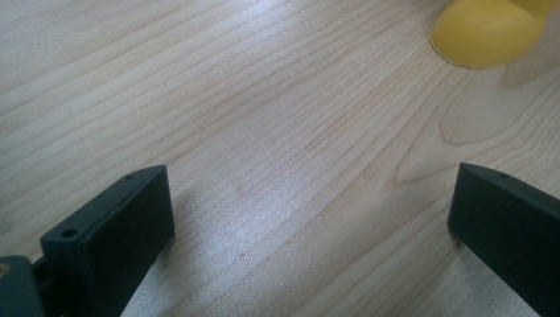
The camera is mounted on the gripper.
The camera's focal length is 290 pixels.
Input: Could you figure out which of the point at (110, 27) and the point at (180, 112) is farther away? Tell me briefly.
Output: The more distant is the point at (110, 27).
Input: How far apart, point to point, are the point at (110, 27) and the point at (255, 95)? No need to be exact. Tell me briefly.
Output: Best guess: 8 centimeters.
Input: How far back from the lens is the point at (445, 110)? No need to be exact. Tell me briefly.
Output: 12 centimeters, roughly.
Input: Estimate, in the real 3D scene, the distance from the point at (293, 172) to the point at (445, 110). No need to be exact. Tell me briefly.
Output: Just about 7 centimeters.
